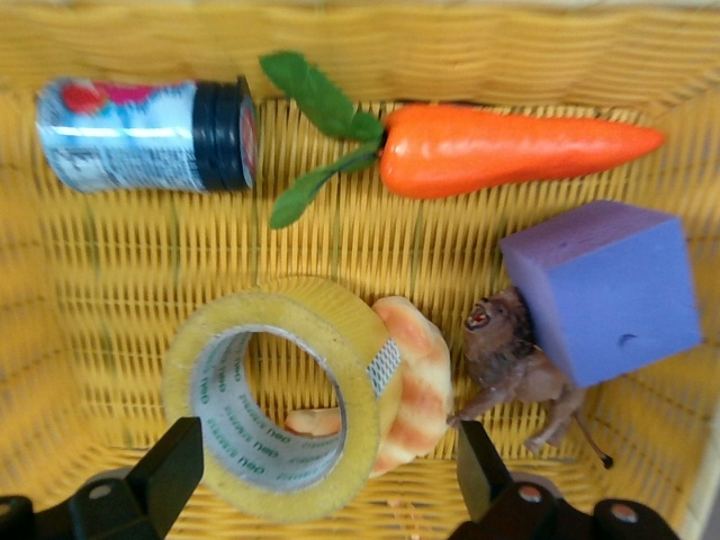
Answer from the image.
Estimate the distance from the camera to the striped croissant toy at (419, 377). 0.230 metres
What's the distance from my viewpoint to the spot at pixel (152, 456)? 0.122 metres
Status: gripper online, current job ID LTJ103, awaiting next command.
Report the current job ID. The current job ID is LTJ103.
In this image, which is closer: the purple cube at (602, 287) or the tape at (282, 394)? the purple cube
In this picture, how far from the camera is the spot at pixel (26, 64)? 0.185 metres
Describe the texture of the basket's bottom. Woven, like wicker
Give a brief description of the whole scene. A yellow woven basket holds a toy carrot with green leaves, a small labelled container with a dark lid, a roll of tape, a striped croissant-like toy, a purple block and a lion figurine. The tape rests partly over the croissant-like toy, and the block leans against the lion. Two black gripper fingers reach in from the bottom edge.
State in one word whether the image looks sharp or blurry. Blurry
